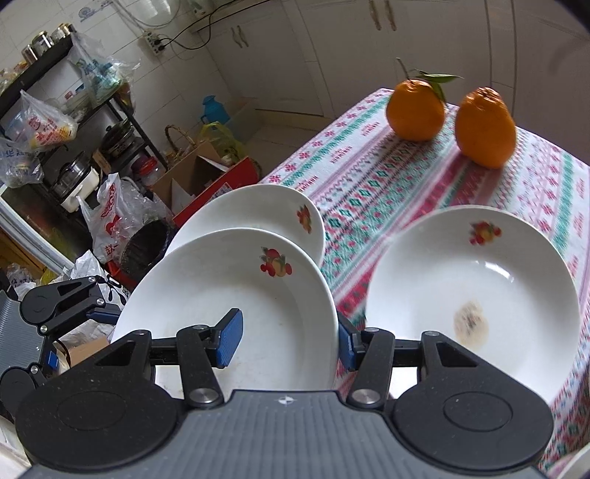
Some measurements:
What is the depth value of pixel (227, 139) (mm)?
1199 mm

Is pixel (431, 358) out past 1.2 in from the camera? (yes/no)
yes

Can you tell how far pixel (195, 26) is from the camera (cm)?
117.5 cm

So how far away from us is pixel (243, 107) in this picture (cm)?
156.7 cm

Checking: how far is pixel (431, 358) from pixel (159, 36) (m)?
1.852 m

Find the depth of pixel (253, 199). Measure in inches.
12.1 in

